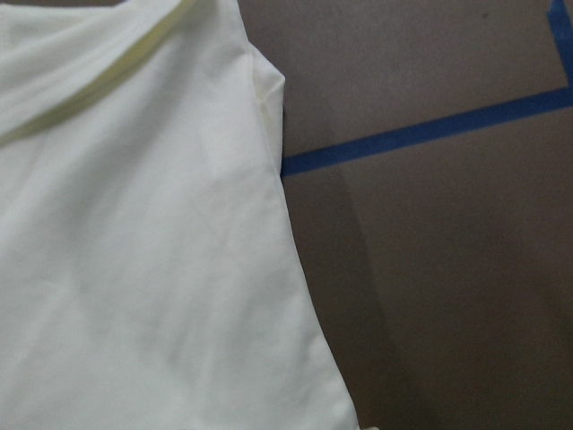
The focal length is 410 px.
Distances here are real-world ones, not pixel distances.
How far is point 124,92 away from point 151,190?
5.2cm

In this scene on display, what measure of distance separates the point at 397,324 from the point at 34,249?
184 mm

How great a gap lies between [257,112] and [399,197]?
0.083 metres

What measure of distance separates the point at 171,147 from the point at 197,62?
4.6cm

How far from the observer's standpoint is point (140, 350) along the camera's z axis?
20.4cm

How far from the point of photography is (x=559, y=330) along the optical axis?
18.9 cm

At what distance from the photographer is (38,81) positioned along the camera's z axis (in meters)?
0.216

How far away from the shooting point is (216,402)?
0.646 feet

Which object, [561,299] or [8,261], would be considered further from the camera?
[8,261]

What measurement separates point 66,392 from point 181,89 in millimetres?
162

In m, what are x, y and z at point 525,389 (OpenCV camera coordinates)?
(0.109, 0.079, 0.188)

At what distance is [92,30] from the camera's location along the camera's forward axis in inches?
8.43

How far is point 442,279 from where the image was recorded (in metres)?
0.196

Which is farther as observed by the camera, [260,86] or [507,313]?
[260,86]

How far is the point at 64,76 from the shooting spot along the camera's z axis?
0.702 ft

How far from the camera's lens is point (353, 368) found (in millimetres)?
195

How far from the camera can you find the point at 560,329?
0.189 metres

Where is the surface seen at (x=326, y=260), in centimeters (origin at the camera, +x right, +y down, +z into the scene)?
(2.0, 2.2, 20.2)

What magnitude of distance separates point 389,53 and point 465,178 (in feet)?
0.241

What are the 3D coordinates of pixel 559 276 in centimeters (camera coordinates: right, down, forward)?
(12.7, 2.9, 19.1)
